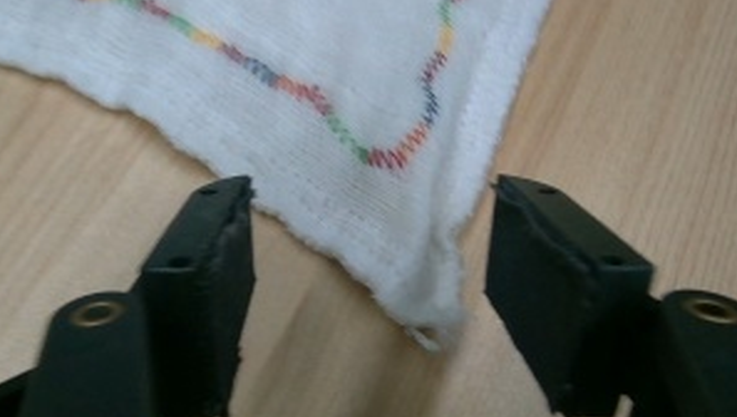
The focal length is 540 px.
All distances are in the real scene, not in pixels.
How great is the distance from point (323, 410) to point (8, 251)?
0.273ft

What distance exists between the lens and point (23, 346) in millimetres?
114

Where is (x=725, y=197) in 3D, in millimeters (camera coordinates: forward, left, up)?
(149, -95, 3)

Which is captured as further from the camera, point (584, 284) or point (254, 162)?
point (254, 162)

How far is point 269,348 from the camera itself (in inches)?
4.72

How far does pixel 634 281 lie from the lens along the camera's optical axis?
0.07 meters

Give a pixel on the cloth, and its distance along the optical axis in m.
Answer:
(425, 296), 0.128 m

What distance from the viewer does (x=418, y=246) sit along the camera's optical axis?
134 millimetres

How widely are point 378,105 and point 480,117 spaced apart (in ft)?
0.09

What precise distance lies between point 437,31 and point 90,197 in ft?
0.35

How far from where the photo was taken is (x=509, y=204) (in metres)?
0.10

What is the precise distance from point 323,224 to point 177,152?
0.04 m

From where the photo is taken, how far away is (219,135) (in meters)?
0.14

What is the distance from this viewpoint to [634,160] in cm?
15.1

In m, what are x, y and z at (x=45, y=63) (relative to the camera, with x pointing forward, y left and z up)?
(0.144, 0.088, 0.040)

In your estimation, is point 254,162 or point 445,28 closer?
point 254,162

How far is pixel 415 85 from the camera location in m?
0.15

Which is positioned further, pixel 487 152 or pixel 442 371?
pixel 487 152
